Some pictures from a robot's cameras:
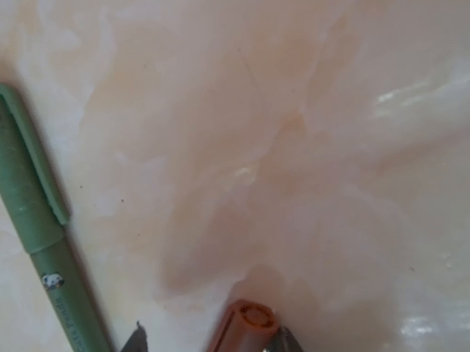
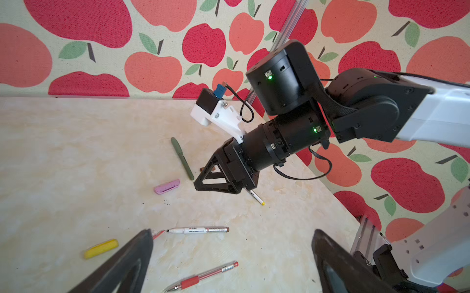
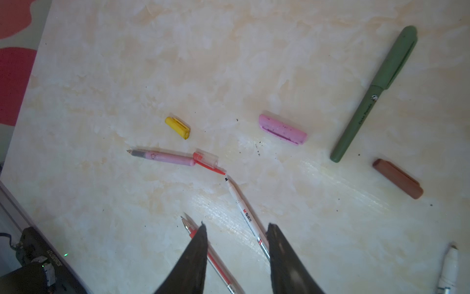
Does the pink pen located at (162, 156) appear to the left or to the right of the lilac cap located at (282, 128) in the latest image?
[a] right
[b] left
[b] left

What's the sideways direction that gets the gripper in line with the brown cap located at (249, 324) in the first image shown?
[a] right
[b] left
[a] right

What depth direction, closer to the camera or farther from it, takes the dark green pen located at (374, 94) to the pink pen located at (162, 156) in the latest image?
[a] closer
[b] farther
[b] farther

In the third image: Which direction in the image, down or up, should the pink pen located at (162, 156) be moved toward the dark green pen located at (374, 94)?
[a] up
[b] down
[a] up

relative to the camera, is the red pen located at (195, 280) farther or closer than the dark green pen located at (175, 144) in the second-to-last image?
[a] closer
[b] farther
[a] closer

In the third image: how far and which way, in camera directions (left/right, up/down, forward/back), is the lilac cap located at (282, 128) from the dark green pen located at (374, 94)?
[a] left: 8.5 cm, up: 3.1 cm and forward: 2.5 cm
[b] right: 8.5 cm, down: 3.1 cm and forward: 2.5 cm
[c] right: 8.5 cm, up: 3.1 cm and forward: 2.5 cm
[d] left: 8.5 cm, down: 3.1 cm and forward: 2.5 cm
[d] left: 8.5 cm, down: 3.1 cm and forward: 2.5 cm

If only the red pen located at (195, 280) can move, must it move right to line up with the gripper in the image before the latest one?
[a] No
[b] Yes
[b] Yes

